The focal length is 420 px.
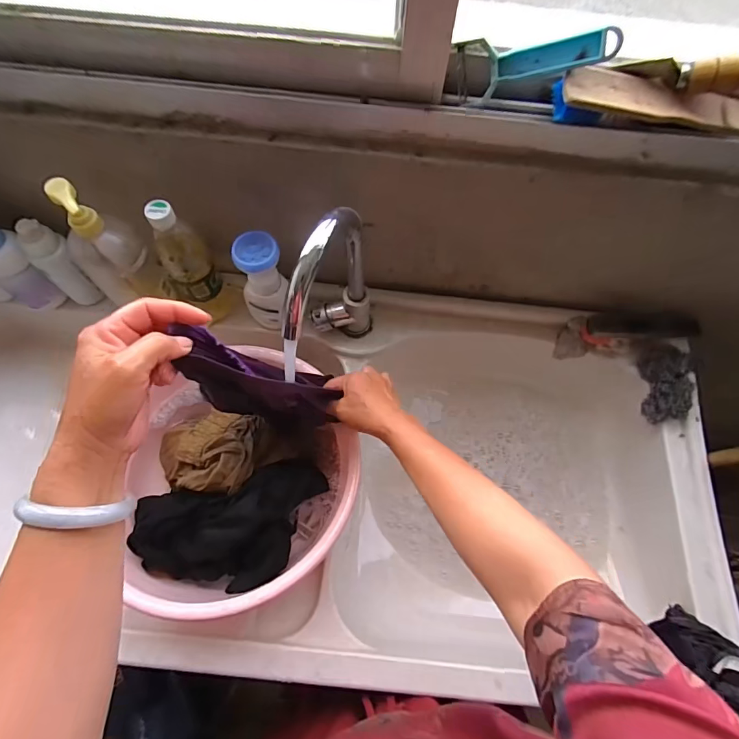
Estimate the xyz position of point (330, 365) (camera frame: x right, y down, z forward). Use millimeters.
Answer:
(-69, -6, 733)

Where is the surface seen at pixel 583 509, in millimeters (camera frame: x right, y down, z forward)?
(389, 253, 754)

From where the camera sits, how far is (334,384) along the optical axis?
53.6 centimetres

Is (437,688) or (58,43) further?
(437,688)

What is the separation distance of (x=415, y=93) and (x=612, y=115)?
8.05 inches

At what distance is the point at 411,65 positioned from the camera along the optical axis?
415 mm

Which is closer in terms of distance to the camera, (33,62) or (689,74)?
(689,74)

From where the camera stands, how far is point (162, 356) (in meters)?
0.30

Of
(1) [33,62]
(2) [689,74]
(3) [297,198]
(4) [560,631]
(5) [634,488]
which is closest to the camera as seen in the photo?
(4) [560,631]

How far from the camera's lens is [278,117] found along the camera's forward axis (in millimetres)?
472

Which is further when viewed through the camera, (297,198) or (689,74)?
(297,198)

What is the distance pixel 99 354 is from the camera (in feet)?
0.94

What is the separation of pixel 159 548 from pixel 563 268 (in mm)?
711

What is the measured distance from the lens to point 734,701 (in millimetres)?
493

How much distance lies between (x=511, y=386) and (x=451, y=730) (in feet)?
1.92

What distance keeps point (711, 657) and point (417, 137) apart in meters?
0.73

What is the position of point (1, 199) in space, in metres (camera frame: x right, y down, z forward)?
(-0.511, -0.235, 0.577)

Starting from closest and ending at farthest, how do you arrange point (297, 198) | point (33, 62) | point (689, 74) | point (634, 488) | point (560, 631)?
point (560, 631), point (689, 74), point (33, 62), point (297, 198), point (634, 488)

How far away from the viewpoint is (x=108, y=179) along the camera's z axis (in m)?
0.53

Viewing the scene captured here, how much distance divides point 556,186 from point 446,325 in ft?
0.91

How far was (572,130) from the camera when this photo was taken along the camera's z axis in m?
0.45

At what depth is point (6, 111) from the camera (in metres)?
0.49

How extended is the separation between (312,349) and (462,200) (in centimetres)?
34.0
